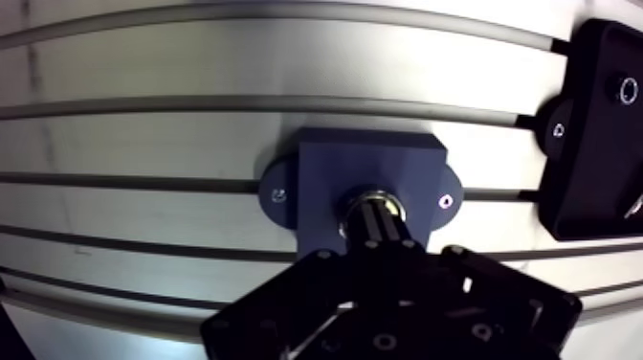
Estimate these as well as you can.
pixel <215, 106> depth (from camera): 7.8 inches
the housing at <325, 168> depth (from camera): 7.1 inches
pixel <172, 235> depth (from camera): 9.0 inches
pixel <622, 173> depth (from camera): 7.9 inches
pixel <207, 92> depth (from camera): 7.4 inches
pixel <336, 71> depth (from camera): 7.2 inches
